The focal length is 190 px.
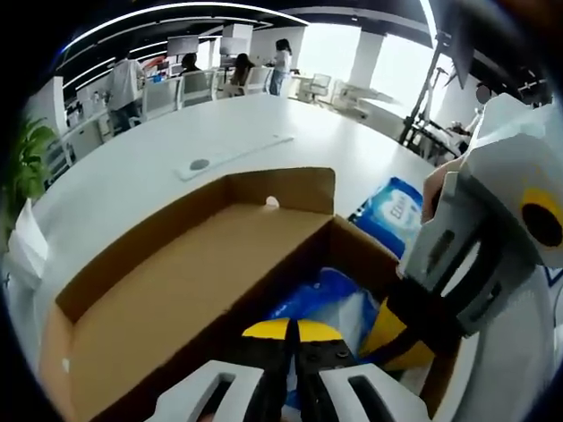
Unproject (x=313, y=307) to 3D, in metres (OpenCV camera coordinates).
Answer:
(0.024, 0.072, 0.128)

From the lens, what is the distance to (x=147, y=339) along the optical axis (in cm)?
7.3

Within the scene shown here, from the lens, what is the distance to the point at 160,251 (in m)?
0.181

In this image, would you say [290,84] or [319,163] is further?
[290,84]

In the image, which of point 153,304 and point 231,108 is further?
point 231,108

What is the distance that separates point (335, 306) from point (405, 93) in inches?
182.11

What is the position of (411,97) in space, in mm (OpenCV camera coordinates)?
(2689, -2558, 2818)

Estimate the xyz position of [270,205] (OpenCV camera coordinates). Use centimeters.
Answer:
(-1.1, -0.6, 20.3)

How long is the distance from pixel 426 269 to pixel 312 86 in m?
4.798

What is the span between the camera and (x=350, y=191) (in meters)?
0.328

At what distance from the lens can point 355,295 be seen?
0.133m

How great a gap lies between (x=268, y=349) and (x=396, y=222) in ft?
0.786

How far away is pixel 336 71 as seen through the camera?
353.7 centimetres

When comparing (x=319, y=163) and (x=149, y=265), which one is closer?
(x=149, y=265)

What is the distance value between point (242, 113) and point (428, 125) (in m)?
0.926

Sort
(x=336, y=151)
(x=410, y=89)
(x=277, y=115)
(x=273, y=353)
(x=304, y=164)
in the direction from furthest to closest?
(x=410, y=89) > (x=277, y=115) > (x=336, y=151) > (x=304, y=164) > (x=273, y=353)

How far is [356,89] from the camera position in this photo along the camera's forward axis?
3.510m

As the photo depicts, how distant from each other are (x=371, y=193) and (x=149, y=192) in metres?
0.413

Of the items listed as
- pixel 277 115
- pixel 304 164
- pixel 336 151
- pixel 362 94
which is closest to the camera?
pixel 304 164

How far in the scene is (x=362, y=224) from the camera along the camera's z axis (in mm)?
229

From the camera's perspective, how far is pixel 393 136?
1785mm

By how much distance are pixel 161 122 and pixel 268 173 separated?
67.6 cm

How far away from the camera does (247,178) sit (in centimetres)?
21.8
